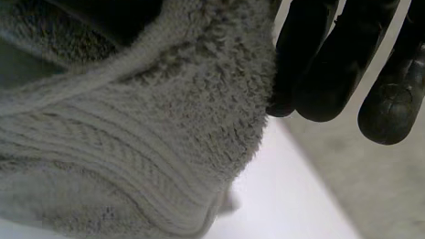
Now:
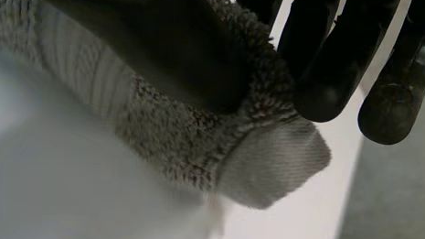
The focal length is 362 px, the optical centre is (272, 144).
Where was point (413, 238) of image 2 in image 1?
out of view
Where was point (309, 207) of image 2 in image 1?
out of view
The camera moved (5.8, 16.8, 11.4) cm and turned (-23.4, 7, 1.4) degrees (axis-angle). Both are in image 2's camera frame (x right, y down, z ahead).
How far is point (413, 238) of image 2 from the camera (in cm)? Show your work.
In image 1: out of view, so can't triangulate
Depth by eye ≈ 78.3 cm
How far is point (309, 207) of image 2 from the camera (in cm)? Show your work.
In image 1: out of view, so can't triangulate
Depth by eye ≈ 39.8 cm
